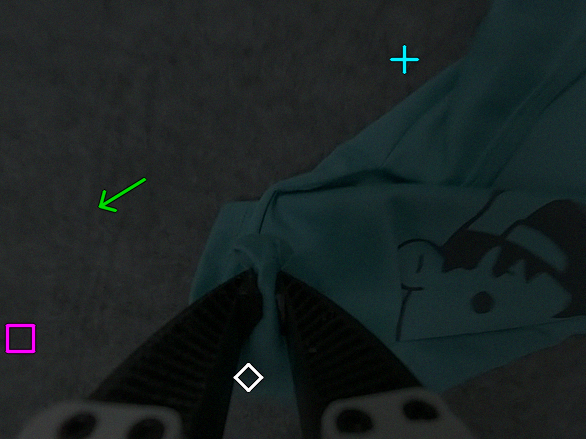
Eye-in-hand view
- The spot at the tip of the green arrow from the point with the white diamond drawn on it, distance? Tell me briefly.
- Roughly 4.5 inches in a straight line.
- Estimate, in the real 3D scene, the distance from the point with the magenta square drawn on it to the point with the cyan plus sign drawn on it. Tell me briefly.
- Roughly 8.9 inches in a straight line.
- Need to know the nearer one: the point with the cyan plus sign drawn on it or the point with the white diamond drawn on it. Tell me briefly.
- That would be the point with the white diamond drawn on it.
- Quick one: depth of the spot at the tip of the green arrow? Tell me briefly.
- The depth is 7.7 inches.
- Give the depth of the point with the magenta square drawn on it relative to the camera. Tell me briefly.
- Its depth is about 7.9 inches.
